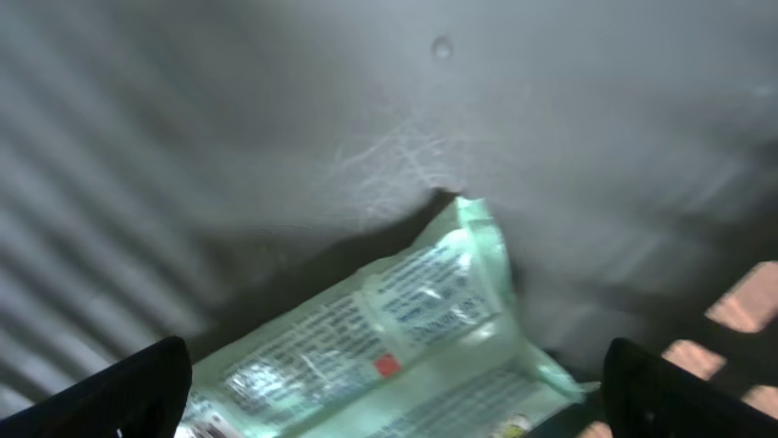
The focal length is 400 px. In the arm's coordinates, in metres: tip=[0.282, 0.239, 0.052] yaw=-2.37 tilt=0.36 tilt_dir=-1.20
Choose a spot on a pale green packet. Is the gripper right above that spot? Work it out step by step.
Pale green packet: at (441, 375)
Spot straight below the gripper: (378, 331)
Gap right in the image ≈ 0.019 m
Gap up in the image ≈ -0.014 m
Image right, in the arm's axes = (cos(yaw), sin(yaw)) = (cos(-2.37), sin(-2.37)) = (-0.717, -0.697)
Image up, in the arm's axes = (-sin(yaw), cos(yaw)) = (0.697, -0.717)
Move = gap right × image right + gap up × image up = 0.019 × (-0.717, -0.697) + (-0.014) × (0.697, -0.717) = (-0.023, -0.003) m
New position = tip + move = (0.282, 0.239) + (-0.023, -0.003) = (0.259, 0.236) m
Length of the move = √((-0.023)² + (-0.003)²) = 0.023 m
Lined up (within 0.02 m)? 0.023 ≥ 0.02, so no
